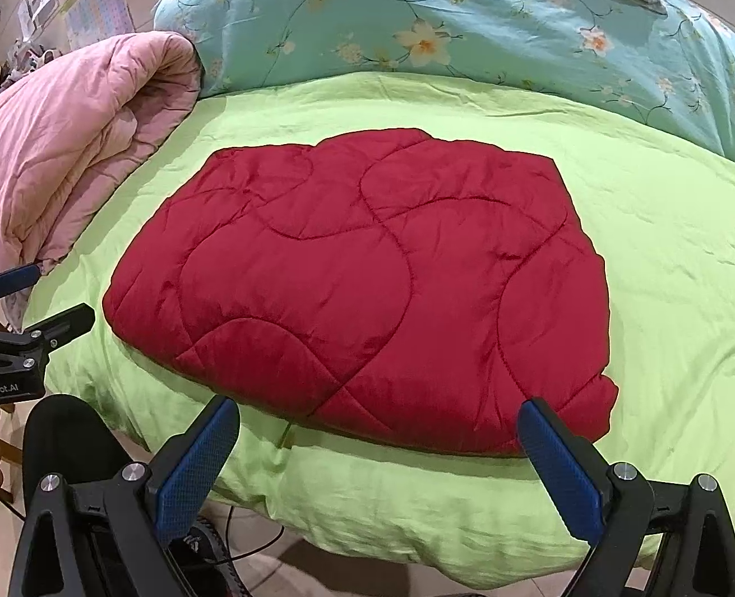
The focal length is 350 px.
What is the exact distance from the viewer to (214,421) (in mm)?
99

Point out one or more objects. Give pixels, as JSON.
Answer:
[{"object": "paper chart", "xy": [100, 10]}]

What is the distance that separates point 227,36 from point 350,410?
2.586 feet

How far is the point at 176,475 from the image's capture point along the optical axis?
2.79 inches

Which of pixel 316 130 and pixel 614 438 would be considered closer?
pixel 614 438

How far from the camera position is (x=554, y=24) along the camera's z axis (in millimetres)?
399

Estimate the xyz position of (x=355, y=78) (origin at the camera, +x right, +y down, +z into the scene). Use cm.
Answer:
(-2.6, -43.0, 58.5)

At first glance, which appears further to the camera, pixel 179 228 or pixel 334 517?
pixel 179 228

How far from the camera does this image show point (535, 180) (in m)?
0.300

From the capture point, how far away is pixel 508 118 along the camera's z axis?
514 millimetres

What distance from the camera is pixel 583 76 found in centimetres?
44.2

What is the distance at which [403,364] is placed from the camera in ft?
0.692

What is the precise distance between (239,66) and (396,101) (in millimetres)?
379

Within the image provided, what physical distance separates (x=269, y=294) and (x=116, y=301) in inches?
7.94

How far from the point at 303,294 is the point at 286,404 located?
0.268 feet

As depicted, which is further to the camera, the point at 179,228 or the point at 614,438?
the point at 179,228

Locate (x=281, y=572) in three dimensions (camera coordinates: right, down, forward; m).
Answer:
(-0.159, 0.499, 0.477)

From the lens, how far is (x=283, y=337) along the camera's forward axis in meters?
0.233
